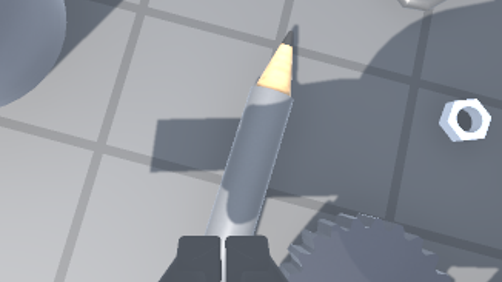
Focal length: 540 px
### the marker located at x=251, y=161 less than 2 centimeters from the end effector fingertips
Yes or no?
no

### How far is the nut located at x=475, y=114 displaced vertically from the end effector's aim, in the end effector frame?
1.1 centimeters up

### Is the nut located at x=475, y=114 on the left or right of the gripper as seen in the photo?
right

